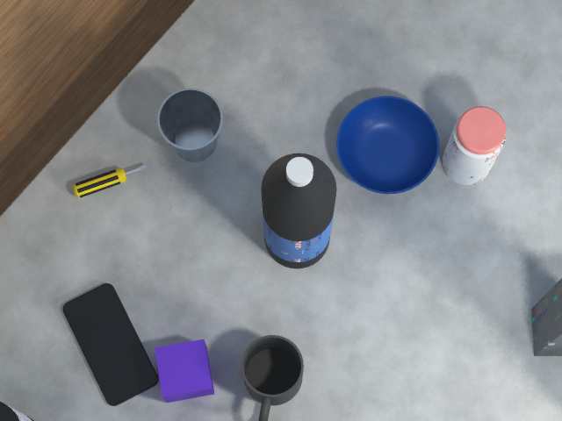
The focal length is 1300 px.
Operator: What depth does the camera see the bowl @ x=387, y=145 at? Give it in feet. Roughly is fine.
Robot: 6 feet
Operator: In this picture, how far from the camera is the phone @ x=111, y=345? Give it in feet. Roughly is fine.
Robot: 6 feet
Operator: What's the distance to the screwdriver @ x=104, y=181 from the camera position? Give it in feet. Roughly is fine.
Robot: 6 feet
